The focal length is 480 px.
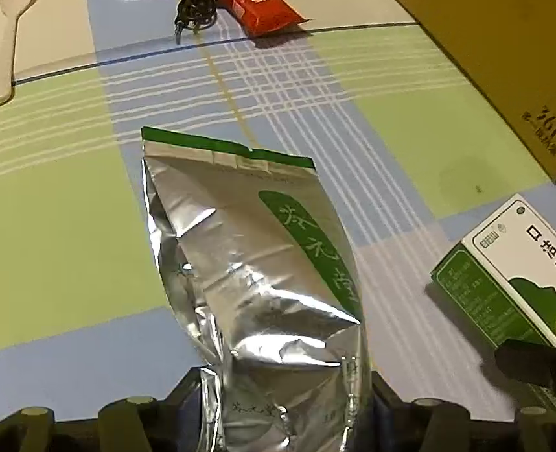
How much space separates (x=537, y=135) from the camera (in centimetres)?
29.5

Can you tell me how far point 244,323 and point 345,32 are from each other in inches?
11.03

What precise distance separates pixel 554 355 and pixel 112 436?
0.525 ft

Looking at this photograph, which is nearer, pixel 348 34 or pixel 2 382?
pixel 2 382

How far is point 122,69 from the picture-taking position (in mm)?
281

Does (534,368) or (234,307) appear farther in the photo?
(534,368)

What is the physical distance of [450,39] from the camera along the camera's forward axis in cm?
34.3

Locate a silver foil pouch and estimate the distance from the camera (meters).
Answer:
(265, 303), 0.131 meters

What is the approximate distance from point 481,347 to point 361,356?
123 mm

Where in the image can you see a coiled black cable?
[197,1]

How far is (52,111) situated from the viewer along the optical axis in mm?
254

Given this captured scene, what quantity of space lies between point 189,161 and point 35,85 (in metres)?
0.17

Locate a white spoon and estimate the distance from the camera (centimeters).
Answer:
(12, 11), 29.5 centimeters

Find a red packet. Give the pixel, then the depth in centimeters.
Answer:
(262, 4), 30.8 centimeters

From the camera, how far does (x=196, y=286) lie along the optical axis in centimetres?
13.6

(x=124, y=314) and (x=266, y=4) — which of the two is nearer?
(x=124, y=314)

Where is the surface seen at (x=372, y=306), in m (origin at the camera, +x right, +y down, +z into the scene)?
(0.044, 0.037, 0.219)

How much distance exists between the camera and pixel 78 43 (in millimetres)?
288

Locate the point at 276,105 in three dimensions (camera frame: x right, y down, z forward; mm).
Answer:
(-1, -72, 284)

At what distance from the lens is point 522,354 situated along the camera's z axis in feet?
0.56

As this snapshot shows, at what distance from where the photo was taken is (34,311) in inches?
7.50
